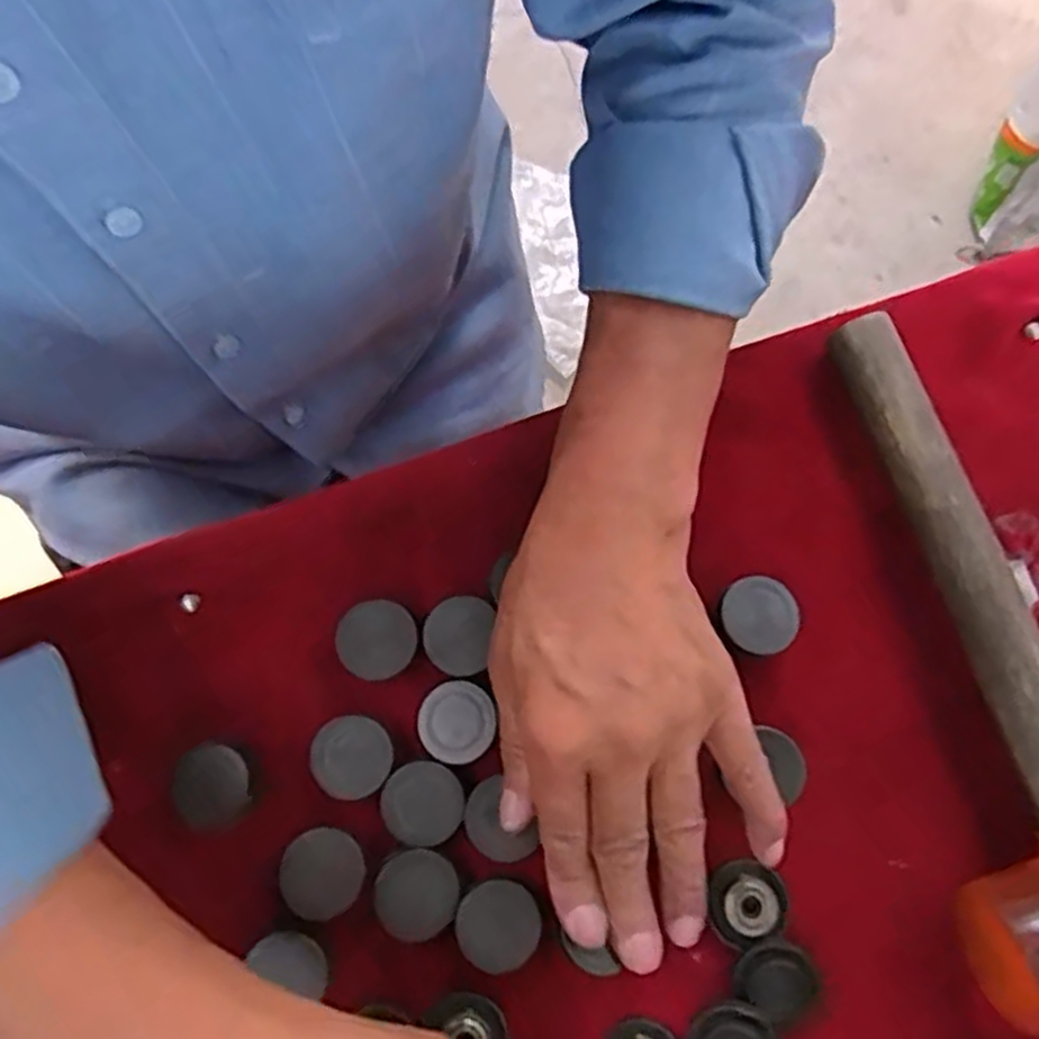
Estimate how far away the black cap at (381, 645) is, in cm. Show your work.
Endpoints: (334, 640), (418, 640)
True size ≈ 3.4 cm
Size in the image = 418 - 334 = 84 px
Focal length ≈ 840 px
Depth = focal length * true size / size in the image = 840 * 3.4 / 84 = 34.0 cm
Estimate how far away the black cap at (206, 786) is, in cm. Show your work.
Endpoints: (211, 741), (211, 830)
True size ≈ 3.5 cm
Size in the image = 830 - 741 = 89 px
Depth = focal length * true size / size in the image = 840 * 3.5 / 89 = 33.0 cm
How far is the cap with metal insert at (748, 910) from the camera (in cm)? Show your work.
Endpoints: (742, 858), (742, 951)
True size ≈ 3.6 cm
Size in the image = 951 - 858 = 93 px
Depth = focal length * true size / size in the image = 840 * 3.6 / 93 = 32.5 cm
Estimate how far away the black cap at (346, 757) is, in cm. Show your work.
Endpoints: (351, 715), (351, 801)
True size ≈ 3.4 cm
Size in the image = 801 - 715 = 86 px
Depth = focal length * true size / size in the image = 840 * 3.4 / 86 = 33.2 cm
